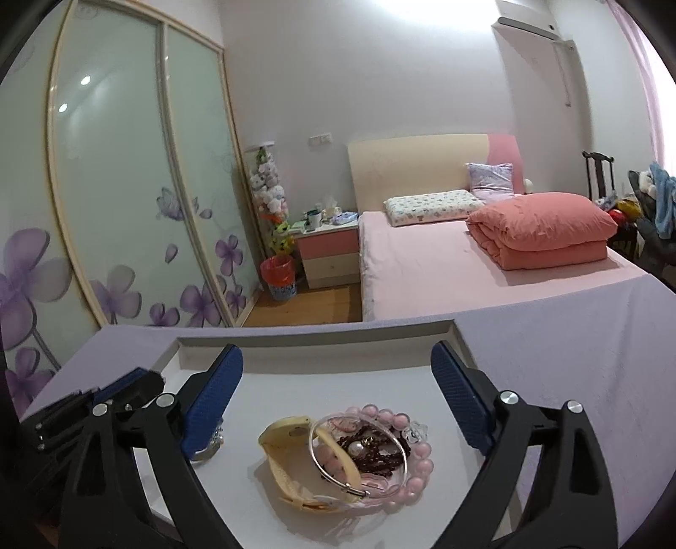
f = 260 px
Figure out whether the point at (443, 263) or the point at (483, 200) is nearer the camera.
Should be the point at (443, 263).
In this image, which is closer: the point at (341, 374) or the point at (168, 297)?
Going with the point at (341, 374).
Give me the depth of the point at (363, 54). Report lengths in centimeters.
About 153 centimeters.
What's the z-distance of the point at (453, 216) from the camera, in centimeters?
Depth: 154 centimeters.
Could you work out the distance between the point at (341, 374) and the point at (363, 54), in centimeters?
I'd say 228 centimeters.
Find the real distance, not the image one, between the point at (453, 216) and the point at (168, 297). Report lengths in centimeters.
About 173 centimeters, straight-line.
